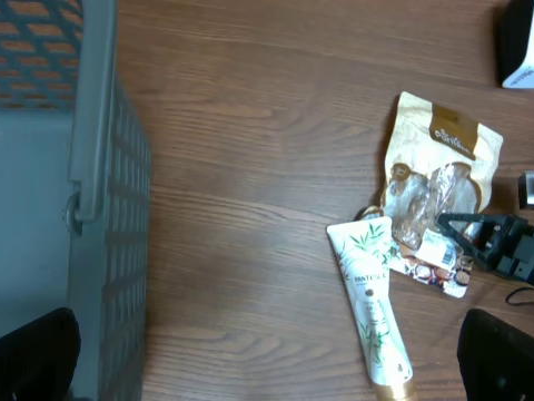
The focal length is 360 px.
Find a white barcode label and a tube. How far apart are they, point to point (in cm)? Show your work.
White barcode label: at (435, 252), depth ≈ 43.3 cm
Tube: at (366, 248), depth ≈ 43.0 cm
Difference in the image plane ≈ 8.5 cm
Depth difference = 43.3 - 43.0 = 0.3 cm
Distance = sqrt(difference in the image plane^2 + depth difference^2) = sqrt(8.5^2 + 0.3^2) = 8.5 cm
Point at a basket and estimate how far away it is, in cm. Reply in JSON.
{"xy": [28, 152], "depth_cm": 44.0}
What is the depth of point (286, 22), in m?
0.481
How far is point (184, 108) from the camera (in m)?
0.462
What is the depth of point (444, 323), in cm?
46.0
